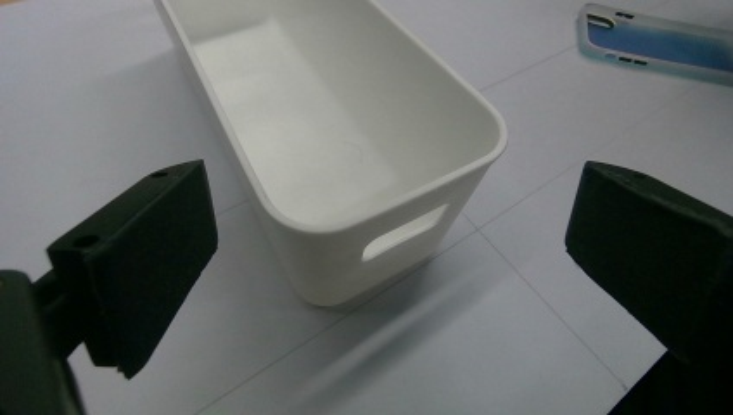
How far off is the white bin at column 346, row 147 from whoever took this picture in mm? 256
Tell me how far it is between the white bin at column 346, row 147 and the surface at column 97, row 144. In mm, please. 165
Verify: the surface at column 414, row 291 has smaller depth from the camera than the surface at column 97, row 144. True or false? True
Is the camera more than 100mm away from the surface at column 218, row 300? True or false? True
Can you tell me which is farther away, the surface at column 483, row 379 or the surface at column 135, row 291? surface at column 483, row 379
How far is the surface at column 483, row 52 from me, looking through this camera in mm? 327
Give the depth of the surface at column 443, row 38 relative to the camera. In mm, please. 334
